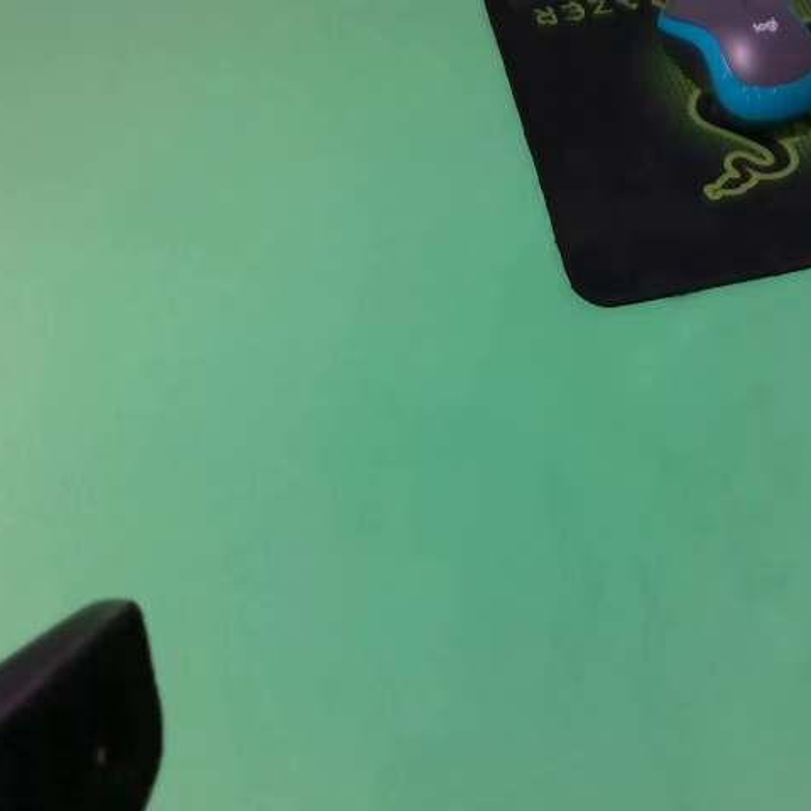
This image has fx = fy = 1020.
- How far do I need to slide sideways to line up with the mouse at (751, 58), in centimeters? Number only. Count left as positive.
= -9.7
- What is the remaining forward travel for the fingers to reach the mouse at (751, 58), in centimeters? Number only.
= 40.2
